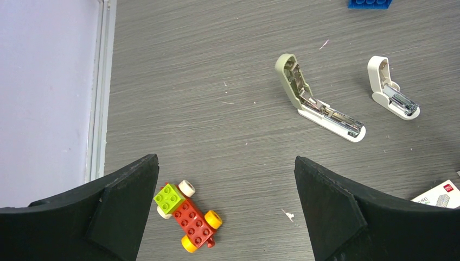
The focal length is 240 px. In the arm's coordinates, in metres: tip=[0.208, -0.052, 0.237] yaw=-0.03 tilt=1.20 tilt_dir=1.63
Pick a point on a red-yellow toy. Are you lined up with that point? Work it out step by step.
Red-yellow toy: pixel (200, 225)
Where the gripper would land, going straight down: (258, 188)
Offset right in the picture ≈ -0.082 m
Offset up in the picture ≈ -0.051 m
Picture right, in the arm's axes = (cos(yaw), sin(yaw)) = (cos(-0.03), sin(-0.03)) = (1.000, -0.030)
Picture up, in the arm's axes = (-sin(yaw), cos(yaw)) = (0.030, 1.000)
Move = offset right * picture right + offset up * picture up = -0.082 * (1.000, -0.030) + (-0.051) * (0.030, 1.000) = (-0.084, -0.049) m
Goal = tip + move = (0.208, -0.052) + (-0.084, -0.049) = (0.124, -0.101) m
Distance to move = sqrt((-0.084)^2 + (-0.049)^2) = 0.097 m
Lined up (within 0.02 m)? 0.097 >= 0.02, so no
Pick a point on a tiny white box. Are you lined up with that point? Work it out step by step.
Tiny white box: pixel (441, 197)
Where the gripper would land, going straight down: (258, 188)
Offset right in the picture ≈ 0.233 m
Offset up in the picture ≈ -0.016 m
Picture right, in the arm's axes = (cos(yaw), sin(yaw)) = (cos(-0.03), sin(-0.03)) = (1.000, -0.030)
Picture up, in the arm's axes = (-sin(yaw), cos(yaw)) = (0.030, 1.000)
Move = offset right * picture right + offset up * picture up = 0.233 * (1.000, -0.030) + (-0.016) * (0.030, 1.000) = (0.233, -0.023) m
Goal = tip + move = (0.208, -0.052) + (0.233, -0.023) = (0.441, -0.075) m
Distance to move = sqrt(0.233^2 + (-0.023)^2) = 0.234 m
Lined up (within 0.02 m)? 0.234 >= 0.02, so no
